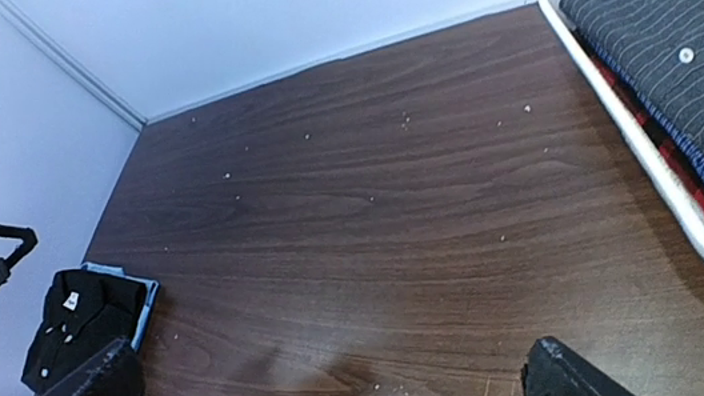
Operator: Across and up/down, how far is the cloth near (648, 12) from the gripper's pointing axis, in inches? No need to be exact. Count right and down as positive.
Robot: (11, -2)
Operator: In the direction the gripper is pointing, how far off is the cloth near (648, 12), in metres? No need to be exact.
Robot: 0.26
